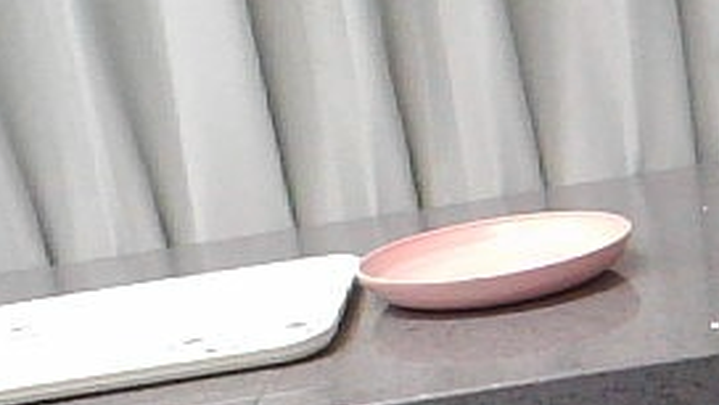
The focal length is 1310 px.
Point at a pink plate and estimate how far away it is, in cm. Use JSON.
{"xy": [458, 279], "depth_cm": 90.7}
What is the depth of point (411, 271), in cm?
98.2
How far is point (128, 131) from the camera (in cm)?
133.9
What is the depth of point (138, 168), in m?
1.353
